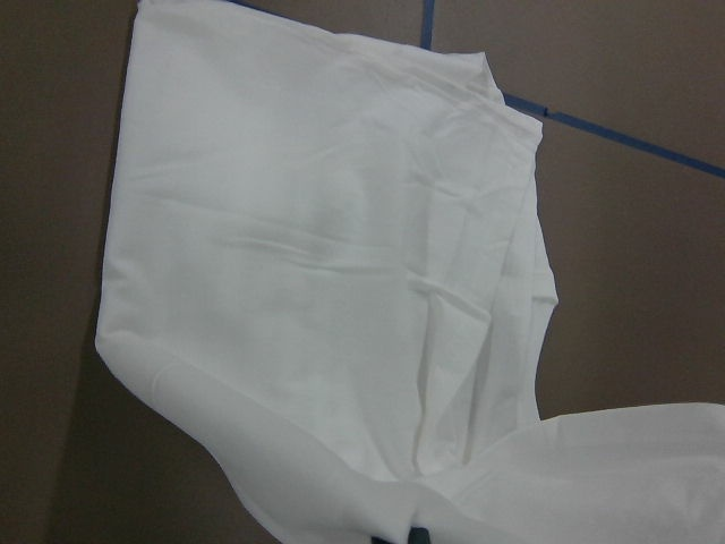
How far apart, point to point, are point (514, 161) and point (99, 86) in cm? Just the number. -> 32.3
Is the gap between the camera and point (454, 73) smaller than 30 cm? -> no
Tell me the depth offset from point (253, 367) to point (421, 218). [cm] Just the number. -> 5.8
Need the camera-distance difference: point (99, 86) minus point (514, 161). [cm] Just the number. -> -10.5
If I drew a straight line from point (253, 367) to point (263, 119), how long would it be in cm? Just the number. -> 17.7
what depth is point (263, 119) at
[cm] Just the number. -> 38.0
